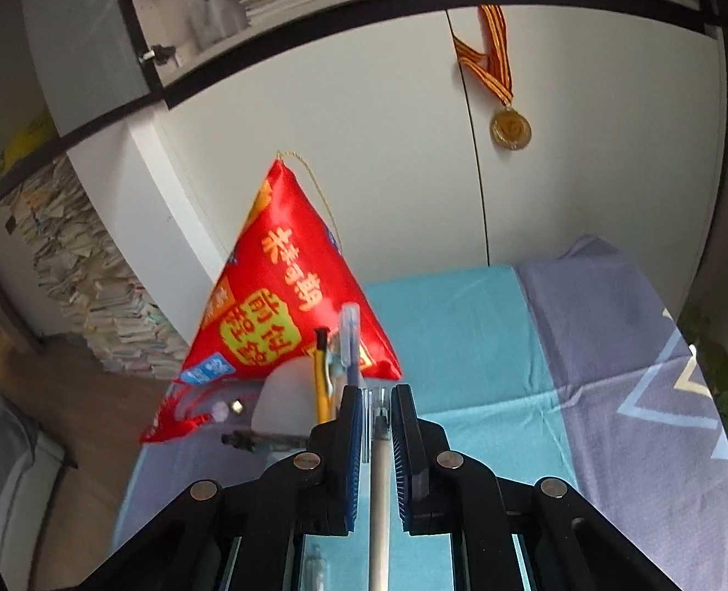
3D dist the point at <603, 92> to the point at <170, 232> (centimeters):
80.4
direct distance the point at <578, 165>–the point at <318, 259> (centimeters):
46.7
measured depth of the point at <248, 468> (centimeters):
26.4
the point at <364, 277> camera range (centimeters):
67.8
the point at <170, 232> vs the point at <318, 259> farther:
point at <170, 232>
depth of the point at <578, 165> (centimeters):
44.8
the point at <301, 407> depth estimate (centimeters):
20.8
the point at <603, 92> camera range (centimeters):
35.5
